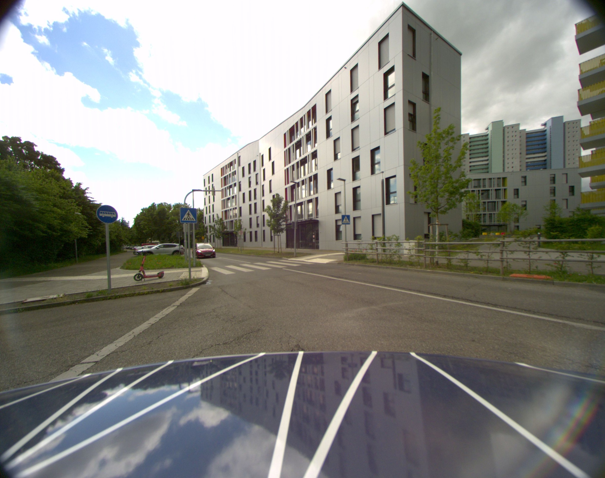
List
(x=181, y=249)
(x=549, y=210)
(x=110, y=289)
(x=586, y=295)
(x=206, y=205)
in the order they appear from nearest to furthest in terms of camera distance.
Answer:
(x=586, y=295) < (x=110, y=289) < (x=181, y=249) < (x=549, y=210) < (x=206, y=205)

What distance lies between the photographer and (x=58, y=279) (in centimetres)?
1044

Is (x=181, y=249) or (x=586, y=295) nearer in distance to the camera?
(x=586, y=295)

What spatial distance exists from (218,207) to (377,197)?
49.2 metres

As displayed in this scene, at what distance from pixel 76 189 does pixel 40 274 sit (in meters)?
12.0

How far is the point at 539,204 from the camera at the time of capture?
162 ft

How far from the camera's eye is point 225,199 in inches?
2171

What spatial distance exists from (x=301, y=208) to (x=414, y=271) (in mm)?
23744

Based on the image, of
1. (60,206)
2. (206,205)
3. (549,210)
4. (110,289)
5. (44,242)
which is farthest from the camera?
(206,205)

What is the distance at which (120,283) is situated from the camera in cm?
923

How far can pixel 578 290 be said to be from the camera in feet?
18.6

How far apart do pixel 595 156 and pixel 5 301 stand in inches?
1414

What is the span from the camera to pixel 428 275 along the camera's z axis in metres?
8.43

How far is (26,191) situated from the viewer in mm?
11572

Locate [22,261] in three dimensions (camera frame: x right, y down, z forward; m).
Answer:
(-16.64, 1.35, 12.80)

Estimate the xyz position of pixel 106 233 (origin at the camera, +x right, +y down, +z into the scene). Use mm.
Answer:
(-24110, -627, 26582)

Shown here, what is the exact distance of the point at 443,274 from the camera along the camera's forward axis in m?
8.38

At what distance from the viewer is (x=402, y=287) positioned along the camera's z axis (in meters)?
7.13

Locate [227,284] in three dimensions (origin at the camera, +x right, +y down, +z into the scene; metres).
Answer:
(-3.08, 1.84, 8.82)

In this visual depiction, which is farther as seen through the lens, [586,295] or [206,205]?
[206,205]

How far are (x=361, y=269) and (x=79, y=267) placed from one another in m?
19.1

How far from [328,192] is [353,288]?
18.2 metres
